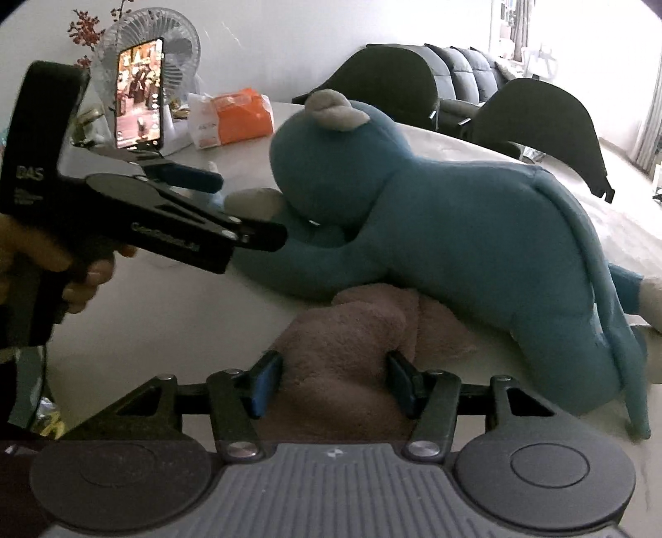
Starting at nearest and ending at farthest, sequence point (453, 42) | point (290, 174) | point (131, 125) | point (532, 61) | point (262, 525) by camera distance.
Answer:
1. point (262, 525)
2. point (290, 174)
3. point (131, 125)
4. point (453, 42)
5. point (532, 61)

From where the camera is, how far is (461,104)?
1032mm

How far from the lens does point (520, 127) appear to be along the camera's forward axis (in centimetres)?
80.1

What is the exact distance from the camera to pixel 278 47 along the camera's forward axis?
0.858 m

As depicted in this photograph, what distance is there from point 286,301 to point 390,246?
0.087 m

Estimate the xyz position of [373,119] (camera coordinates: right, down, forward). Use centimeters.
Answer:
(3.1, -13.0, 21.3)

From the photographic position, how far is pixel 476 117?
853 millimetres

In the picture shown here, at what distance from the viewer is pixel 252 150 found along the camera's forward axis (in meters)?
0.423

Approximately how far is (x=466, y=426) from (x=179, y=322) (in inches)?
8.34

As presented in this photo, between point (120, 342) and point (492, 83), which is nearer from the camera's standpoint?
point (120, 342)

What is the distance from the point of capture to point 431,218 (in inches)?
7.84

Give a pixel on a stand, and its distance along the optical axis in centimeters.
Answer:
(177, 136), 47.5 centimeters

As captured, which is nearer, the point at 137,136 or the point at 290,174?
the point at 290,174

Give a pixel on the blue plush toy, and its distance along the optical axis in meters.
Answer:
(455, 232), 0.192 meters

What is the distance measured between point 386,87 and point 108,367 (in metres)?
1.167

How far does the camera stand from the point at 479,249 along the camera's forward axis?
18.5 centimetres

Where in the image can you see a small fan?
[166,54]

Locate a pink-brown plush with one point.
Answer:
[352, 344]

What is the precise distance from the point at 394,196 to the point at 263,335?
0.135 meters

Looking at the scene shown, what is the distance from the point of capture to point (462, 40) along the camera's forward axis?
1.881m

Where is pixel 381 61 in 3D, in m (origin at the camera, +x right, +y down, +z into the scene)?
(0.176, -0.846, 0.924)
